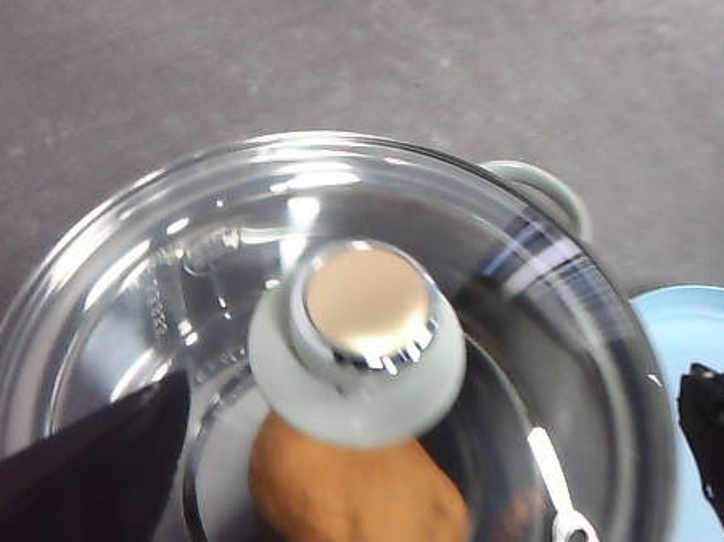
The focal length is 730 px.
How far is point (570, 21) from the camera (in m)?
0.667
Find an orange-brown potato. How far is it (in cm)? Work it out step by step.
Location: (361, 513)
Opposite edges: (252, 491), (470, 531)
Size in the image = √((470 − 252)² + (531 − 491)²) = 222 px
Physical size ≈ 9.0 cm
Distance = focal length × physical size ÷ size in the image = 730 × 9.0 ÷ 222 = 29.6 cm
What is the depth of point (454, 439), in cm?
35.5
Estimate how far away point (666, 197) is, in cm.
55.0
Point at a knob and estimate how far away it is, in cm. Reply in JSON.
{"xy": [361, 340], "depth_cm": 21.9}
